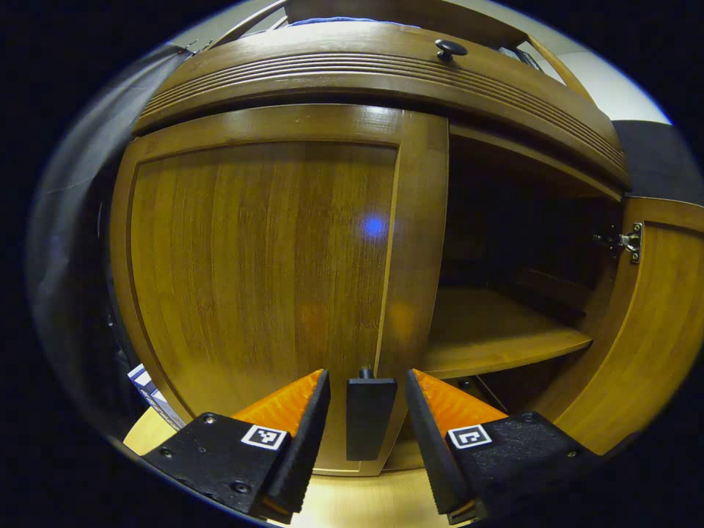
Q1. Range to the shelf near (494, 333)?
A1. About 21.8cm.

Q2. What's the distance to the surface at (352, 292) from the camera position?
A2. About 14.6cm.

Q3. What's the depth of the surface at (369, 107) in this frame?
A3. About 11.3cm.

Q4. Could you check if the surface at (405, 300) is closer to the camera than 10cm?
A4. No.

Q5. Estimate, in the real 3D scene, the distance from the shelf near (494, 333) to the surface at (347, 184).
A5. About 23.3cm.

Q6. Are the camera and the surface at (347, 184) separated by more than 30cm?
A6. No.

